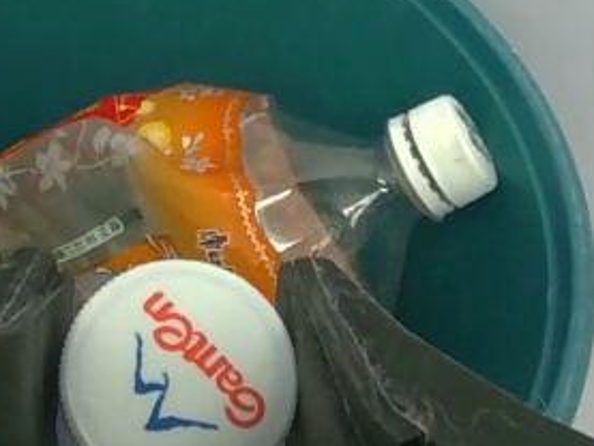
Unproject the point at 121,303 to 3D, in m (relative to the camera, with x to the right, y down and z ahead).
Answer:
(-0.021, 0.010, 0.112)

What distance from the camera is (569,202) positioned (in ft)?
0.802

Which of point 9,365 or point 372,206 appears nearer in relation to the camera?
point 9,365

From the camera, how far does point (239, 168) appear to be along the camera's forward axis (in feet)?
0.861

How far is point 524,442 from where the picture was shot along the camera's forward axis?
7.8cm

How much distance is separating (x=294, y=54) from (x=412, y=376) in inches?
9.25

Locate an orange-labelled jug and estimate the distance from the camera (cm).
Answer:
[146,181], 26.7 cm

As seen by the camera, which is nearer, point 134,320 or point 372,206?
point 134,320

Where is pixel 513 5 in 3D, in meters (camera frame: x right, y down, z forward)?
(0.072, -0.074, 0.319)

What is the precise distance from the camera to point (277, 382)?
0.370ft

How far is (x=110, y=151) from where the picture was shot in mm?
272

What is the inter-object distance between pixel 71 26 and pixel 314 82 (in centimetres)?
8.8

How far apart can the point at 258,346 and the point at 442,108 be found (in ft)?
0.531

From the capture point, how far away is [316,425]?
0.104 metres

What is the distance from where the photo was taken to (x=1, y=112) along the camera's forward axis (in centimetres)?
33.3

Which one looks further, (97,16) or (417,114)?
(97,16)

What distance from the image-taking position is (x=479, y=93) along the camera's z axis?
27.1 centimetres

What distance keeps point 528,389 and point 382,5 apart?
0.418ft
